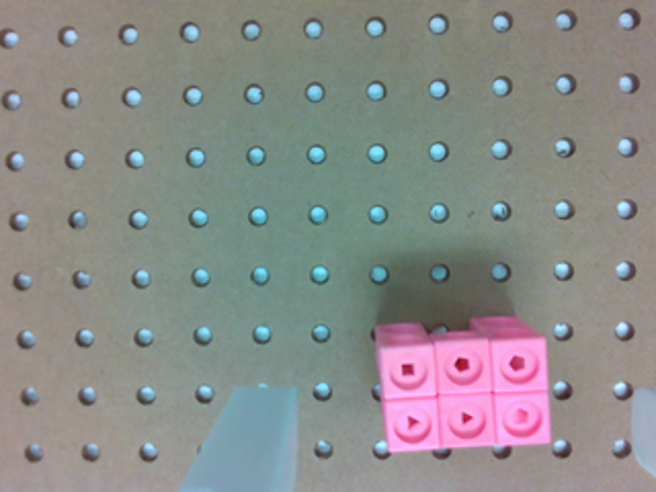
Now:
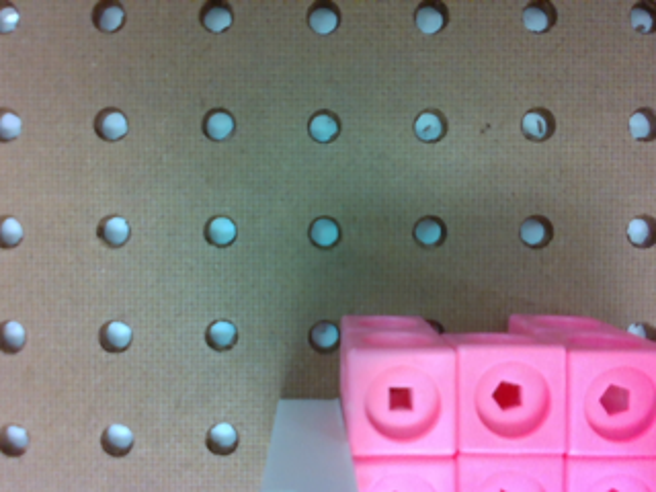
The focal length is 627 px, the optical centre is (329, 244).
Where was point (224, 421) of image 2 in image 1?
[323, 381]
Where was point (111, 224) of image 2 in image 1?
[258, 271]
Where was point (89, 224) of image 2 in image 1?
[246, 272]
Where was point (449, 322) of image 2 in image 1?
[451, 325]
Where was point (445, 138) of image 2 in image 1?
[448, 220]
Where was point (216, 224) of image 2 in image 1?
[316, 270]
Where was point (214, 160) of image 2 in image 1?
[315, 235]
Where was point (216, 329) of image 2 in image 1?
[317, 329]
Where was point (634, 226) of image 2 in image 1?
[558, 268]
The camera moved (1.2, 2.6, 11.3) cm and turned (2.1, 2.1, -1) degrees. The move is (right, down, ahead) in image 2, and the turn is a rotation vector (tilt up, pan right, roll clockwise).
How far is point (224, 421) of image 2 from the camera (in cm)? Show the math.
Same point in image 1: (323, 381)
Lens distortion: small
With the camera's turn undone = (323, 381) rotated by (-2.1, -2.1, 1) degrees = (297, 405)
Disparity in x = 297 - 224 = 73 px
Pixels from centre = 297 - 329 = -32 px
Depth = (focal length × move right - pixels from centre × move ahead) / disparity = (627 × 1.2 - (-32) × 11.3) / 73 = (752.4 - (-361.6)) / 73 = 1114 / 73 = 15.3 cm
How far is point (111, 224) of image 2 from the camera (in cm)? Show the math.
Same point in image 1: (258, 271)
Lens distortion: small
With the camera's turn undone = (258, 271) rotated by (-2.1, -2.1, 1) degrees = (234, 293)
Disparity in x = 234 - 111 = 123 px
Pixels from centre = 234 - 329 = -95 px
Depth = (focal length × move right - pixels from centre × move ahead) / disparity = (627 × 1.2 - (-95) × 11.3) / 123 = (752.4 - (-1073.5)) / 123 = 1825.9 / 123 = 14.8 cm
